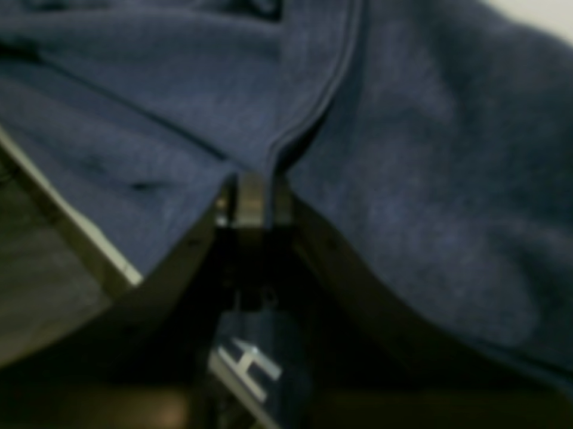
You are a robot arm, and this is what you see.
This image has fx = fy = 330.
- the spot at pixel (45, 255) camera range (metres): 1.98
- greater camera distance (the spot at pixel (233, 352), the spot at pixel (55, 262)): spot at pixel (55, 262)
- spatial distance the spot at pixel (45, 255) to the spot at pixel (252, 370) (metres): 2.40
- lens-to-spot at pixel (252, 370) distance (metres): 0.15
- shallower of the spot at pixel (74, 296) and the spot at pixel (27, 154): spot at pixel (27, 154)
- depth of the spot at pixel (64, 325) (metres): 1.57
